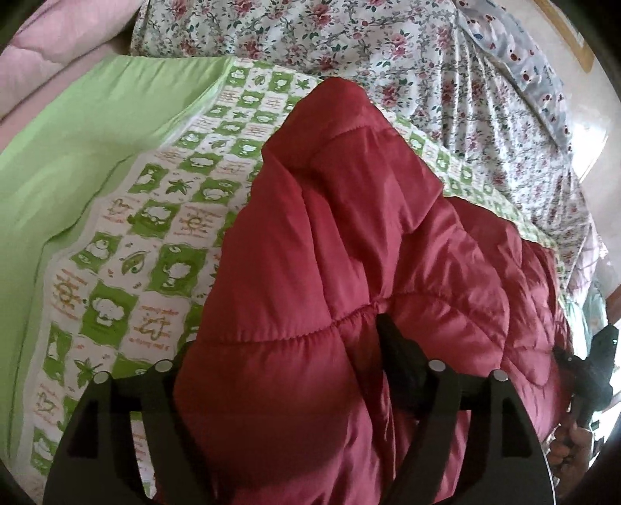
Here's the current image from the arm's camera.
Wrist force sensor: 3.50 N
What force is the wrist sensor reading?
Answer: 3.50 N
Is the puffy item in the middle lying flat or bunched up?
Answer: It is bunched up, with a raised peak near the top.
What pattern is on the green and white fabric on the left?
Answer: Checkered squares with little animals, leaves and lettering
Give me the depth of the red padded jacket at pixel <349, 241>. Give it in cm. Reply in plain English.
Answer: The red padded jacket at pixel <349, 241> sits about 10.6 centimetres away.
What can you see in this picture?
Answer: A red quilted item, green checkered fabric, floral fabric, plain green fabric, pink bedding, black grippers and part of a hand
